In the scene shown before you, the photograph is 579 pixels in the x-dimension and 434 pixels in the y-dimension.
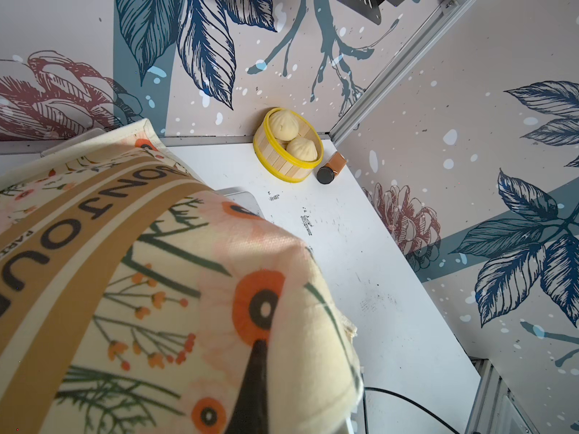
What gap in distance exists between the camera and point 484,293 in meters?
0.68

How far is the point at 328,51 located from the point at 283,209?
337 mm

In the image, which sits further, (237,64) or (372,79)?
(372,79)

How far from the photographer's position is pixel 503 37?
548 millimetres

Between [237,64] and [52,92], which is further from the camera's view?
[237,64]

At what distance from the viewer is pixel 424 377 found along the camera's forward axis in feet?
1.77

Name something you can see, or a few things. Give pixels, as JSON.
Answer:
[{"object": "floral cloth", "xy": [72, 281]}]

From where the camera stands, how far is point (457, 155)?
645mm

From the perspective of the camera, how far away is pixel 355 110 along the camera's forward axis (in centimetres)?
78.6

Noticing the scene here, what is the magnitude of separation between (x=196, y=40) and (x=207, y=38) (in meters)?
0.02

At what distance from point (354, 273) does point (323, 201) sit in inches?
6.85

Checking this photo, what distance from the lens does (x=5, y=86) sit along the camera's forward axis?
267 mm

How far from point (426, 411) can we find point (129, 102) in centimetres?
75.0

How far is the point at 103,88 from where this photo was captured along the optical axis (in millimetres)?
335

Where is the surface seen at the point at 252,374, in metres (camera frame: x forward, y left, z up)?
(0.082, 0.013, -0.049)

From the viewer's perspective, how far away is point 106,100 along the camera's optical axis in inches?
13.76

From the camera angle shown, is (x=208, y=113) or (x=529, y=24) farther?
(x=529, y=24)

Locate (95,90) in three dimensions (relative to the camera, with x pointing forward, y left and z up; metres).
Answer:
(0.331, 0.287, 0.175)
